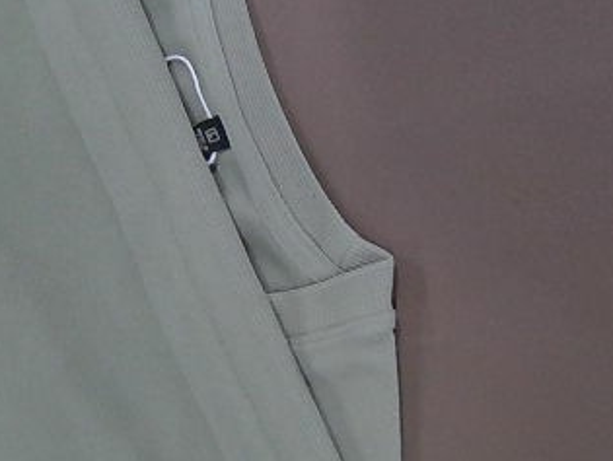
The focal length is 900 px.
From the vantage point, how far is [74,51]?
39.5cm

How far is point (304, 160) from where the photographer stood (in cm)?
35.2

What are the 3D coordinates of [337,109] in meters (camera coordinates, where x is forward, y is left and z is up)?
(0.347, -0.012, 0.046)

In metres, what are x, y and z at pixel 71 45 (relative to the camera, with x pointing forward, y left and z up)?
(0.395, 0.097, 0.077)

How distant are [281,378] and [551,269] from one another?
0.114 metres

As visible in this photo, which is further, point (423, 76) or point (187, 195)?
point (187, 195)

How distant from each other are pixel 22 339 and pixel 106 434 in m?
0.058

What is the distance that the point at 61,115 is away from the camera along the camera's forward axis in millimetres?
402

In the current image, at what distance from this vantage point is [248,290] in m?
0.359

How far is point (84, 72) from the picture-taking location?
1.288 feet

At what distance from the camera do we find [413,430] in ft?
1.094

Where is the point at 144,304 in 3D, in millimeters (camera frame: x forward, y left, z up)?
(380, 65, -31)

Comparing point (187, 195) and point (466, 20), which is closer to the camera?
point (466, 20)

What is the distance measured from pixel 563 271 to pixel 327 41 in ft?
0.411

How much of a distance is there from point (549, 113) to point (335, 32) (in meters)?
0.089

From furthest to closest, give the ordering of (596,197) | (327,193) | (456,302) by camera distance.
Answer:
(327,193), (456,302), (596,197)

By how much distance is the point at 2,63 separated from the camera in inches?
16.36

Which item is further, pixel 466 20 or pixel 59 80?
pixel 59 80

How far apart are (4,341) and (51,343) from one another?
2.6 cm

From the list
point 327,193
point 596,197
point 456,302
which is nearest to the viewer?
point 596,197

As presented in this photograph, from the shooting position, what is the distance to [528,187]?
31.5 centimetres

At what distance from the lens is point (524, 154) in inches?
12.44

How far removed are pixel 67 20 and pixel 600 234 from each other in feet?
0.781
